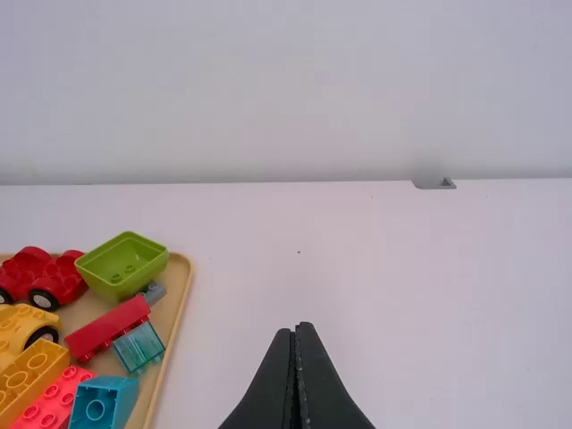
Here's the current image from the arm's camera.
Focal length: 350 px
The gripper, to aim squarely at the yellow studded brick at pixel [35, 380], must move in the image down.
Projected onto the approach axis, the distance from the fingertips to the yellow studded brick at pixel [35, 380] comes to 0.101 meters.
